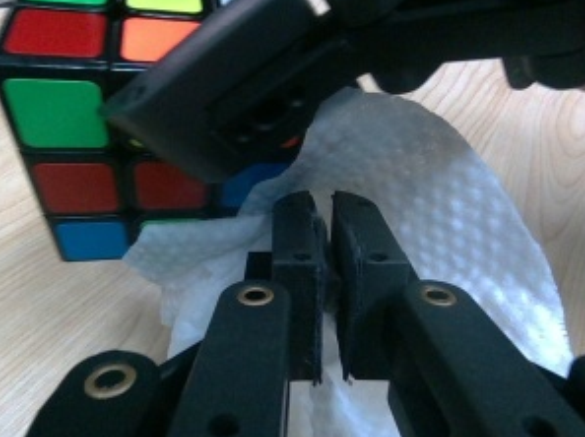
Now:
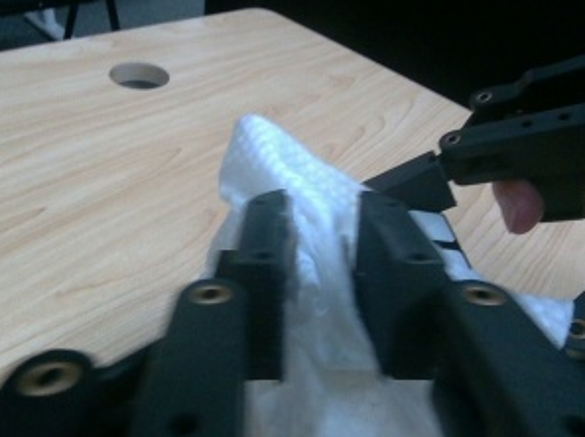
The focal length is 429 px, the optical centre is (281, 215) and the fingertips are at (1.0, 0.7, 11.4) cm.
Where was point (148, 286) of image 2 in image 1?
[21, 220]
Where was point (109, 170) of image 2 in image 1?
out of view
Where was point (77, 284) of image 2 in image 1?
out of view
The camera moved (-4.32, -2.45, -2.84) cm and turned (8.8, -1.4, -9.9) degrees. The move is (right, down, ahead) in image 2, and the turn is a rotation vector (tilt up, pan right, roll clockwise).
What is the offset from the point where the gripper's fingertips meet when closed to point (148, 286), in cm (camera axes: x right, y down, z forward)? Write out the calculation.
Same point in image 1: (21, 220)
Lens distortion: small
Corrected for the turn = (21, 220) rotated by (-8.8, 1.4, 9.9) degrees = (31, 242)
Disparity in x = 31 - 148 = -117 px
Pixels from centre = 31 - 281 = -250 px
Depth = (focal length * move right - pixels from centre * move ahead) / disparity = (429 * (-4.32) - (-250) * (-2.84)) / (-117) = (-1853.28 - 710) / (-117) = -2563.28 / (-117) = 21.9 cm
Right of the camera = (x - centre x) * depth / focal length = (148 - 281) * 21.9 / 429 = -6.8 cm
Down from the camera = (y - centre y) * depth / focal length = (286 - 215) * 21.9 / 429 = 3.6 cm
From the fingertips = (right, down, depth) - fingertips = (-6.8, 3.6, 21.9) - (1.0, 0.7, 11.4) = (-7.8, 2.9, 10.5) cm
If I closed now, would that point be between the fingertips? no
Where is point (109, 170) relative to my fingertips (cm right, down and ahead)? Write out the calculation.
Same point in image 1: out of view, so can't triangulate
Depth ~ 27.5 cm
Right of the camera = (x - centre x) * depth / focal length = (109 - 281) * 27.5 / 429 = -11.0 cm
Down from the camera = (y - centre y) * depth / focal length = (170 - 215) * 27.5 / 429 = -2.9 cm
From the fingertips = (right, down, depth) - fingertips = (-11.0, -2.9, 27.5) - (1.0, 0.7, 11.4) = (-12.0, -3.6, 16.1) cm
If I closed now, would that point be between the fingertips? no
